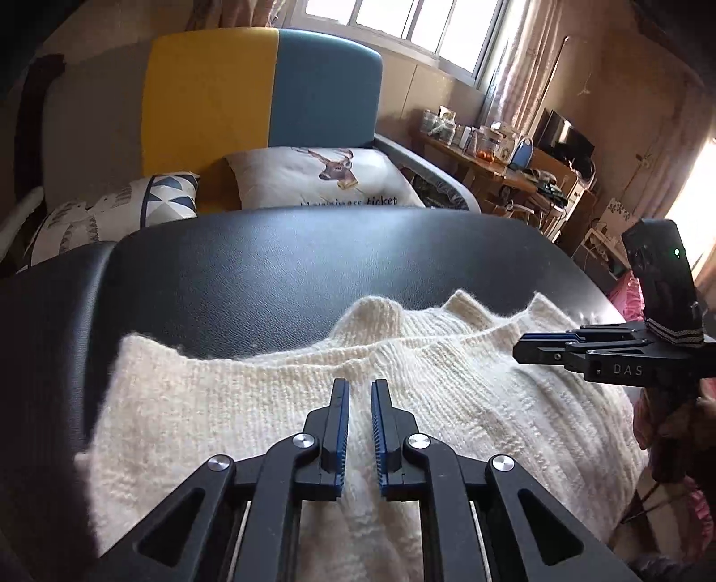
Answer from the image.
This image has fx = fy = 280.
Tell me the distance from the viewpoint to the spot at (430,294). 28.0 centimeters.
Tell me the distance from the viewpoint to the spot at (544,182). 130.7 centimeters.
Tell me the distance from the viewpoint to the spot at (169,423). 9.6 centimeters.
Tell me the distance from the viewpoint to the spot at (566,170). 139.8 centimeters.
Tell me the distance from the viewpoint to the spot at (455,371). 16.5 centimeters.
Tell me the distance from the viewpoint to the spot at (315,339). 20.9 centimeters.
